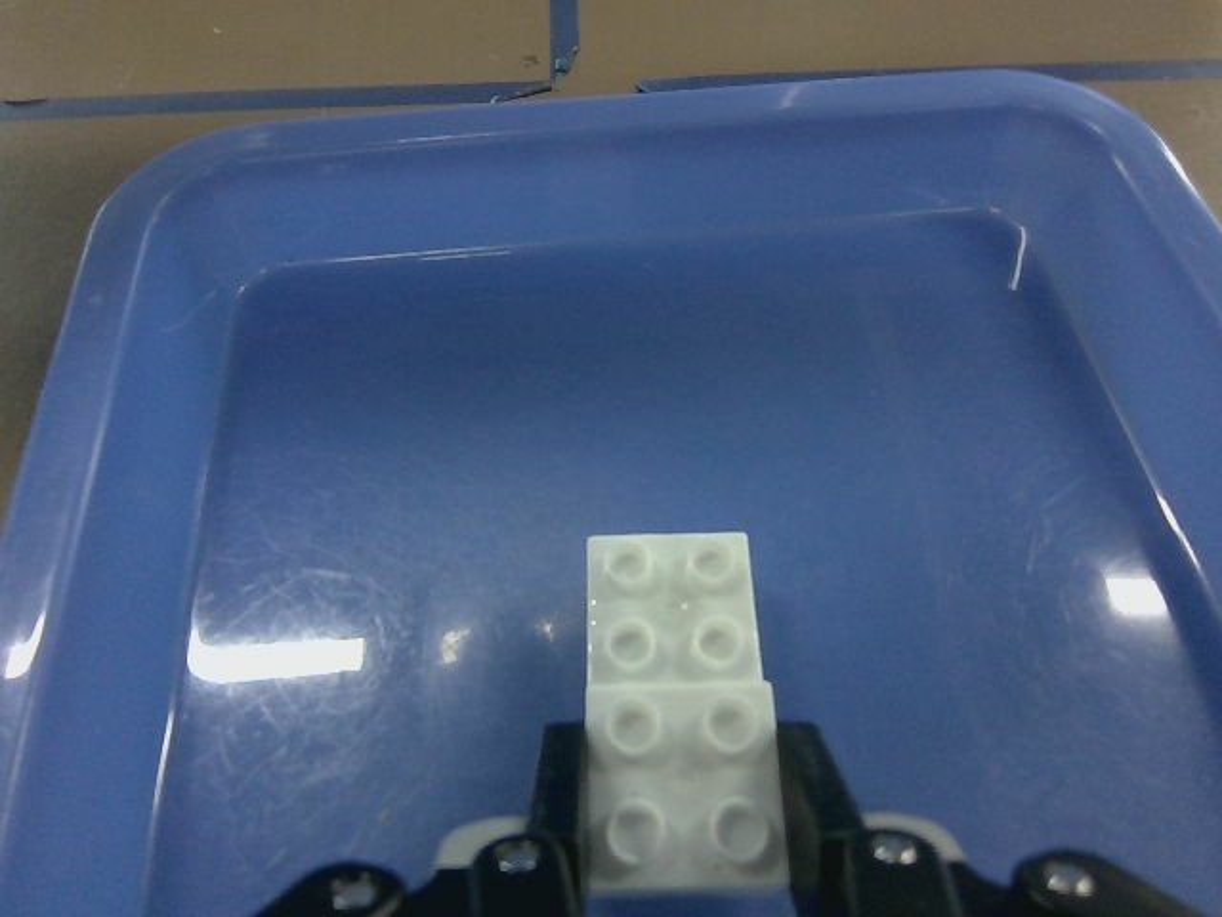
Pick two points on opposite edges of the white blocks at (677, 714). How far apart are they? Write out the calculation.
Physical size ≈ 3.1 cm
Endpoints: (584, 717), (773, 711)
Apparent size = sqrt((773 - 584)^2 + (717 - 711)^2) = 189 px
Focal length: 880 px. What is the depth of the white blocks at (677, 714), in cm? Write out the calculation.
Depth = focal length * physical size / apparent size = 880 * 3.1 / 189 = 14.4 cm
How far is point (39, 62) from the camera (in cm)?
29.8
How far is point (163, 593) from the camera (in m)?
0.187
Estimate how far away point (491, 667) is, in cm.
18.2
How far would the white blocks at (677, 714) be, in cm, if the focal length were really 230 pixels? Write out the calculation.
Depth = focal length * physical size / apparent size = 230 * 3.1 / 189 = 3.8 cm
